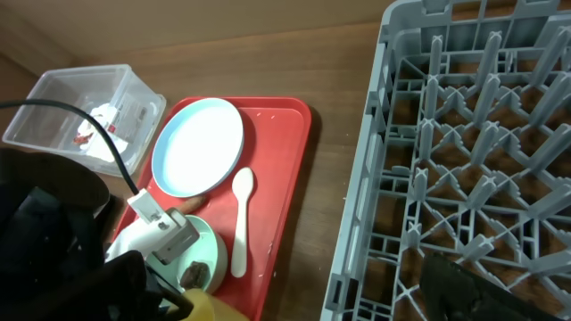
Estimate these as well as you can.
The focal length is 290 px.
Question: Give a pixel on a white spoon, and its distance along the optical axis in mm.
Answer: 241,222, 413 mm

